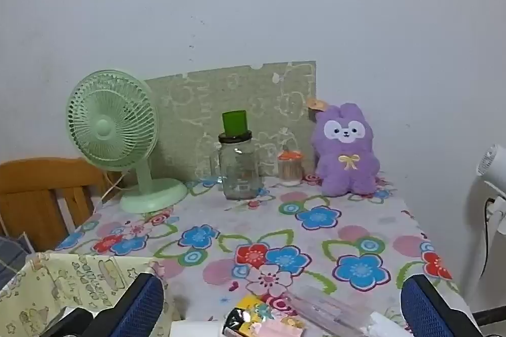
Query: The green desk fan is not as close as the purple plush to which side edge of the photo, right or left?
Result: right
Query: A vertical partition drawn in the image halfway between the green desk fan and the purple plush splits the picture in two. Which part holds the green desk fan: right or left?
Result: left
